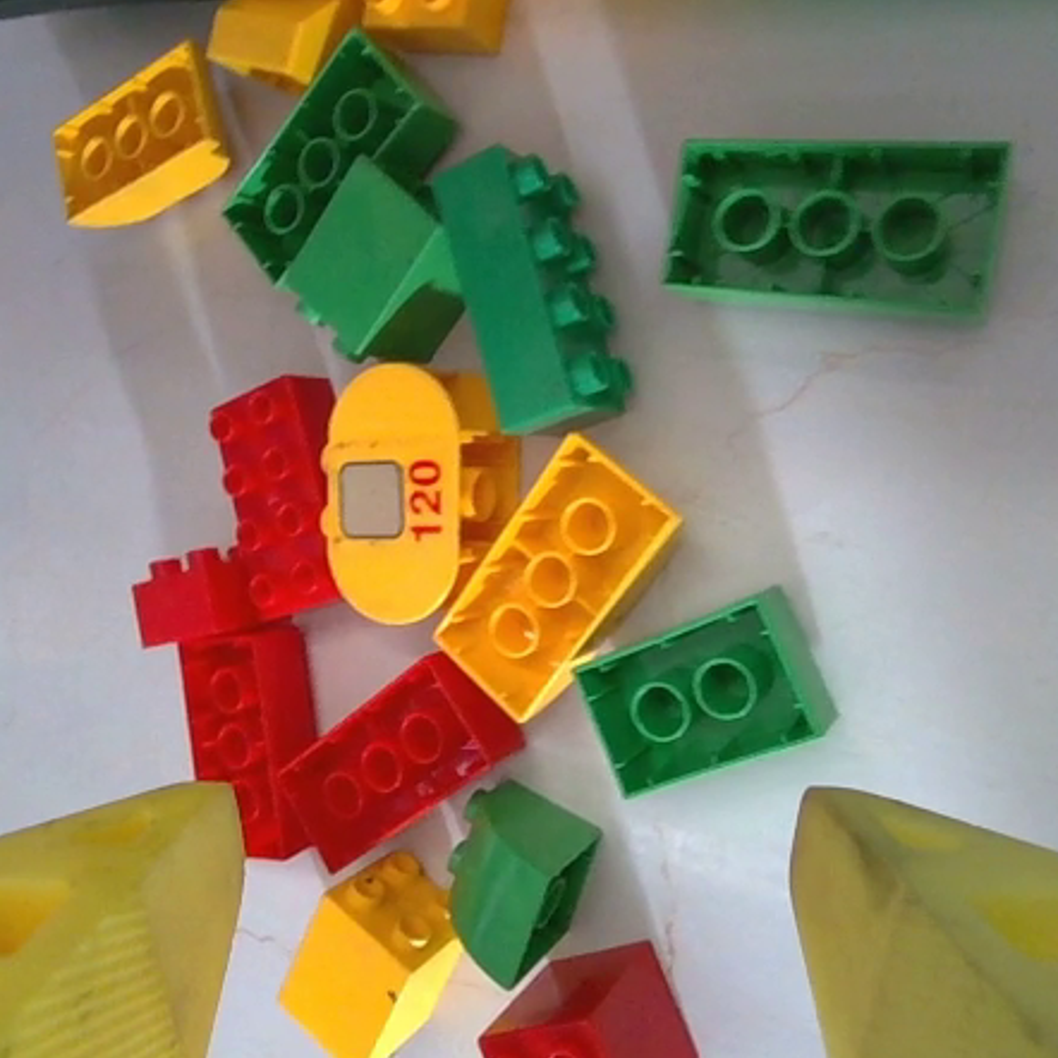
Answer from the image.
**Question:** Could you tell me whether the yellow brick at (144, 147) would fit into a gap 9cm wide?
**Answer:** Yes.

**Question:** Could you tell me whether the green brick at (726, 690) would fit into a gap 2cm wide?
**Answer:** No.

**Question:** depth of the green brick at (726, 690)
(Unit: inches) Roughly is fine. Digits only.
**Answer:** 8

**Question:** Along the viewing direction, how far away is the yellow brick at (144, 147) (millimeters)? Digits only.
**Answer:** 278

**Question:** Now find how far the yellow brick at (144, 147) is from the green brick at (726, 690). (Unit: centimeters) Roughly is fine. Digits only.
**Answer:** 23

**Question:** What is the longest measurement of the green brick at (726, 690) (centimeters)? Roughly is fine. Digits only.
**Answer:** 5

